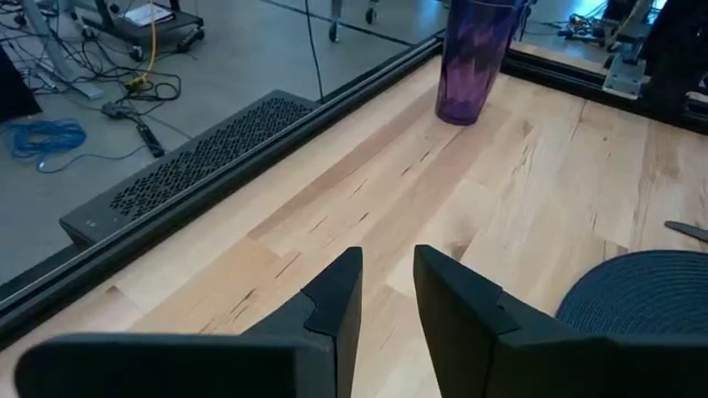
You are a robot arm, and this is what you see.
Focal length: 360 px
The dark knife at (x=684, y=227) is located 17 inches from the end effector's fingertips.
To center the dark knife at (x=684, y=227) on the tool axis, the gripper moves 13 inches right and 4 inches down.
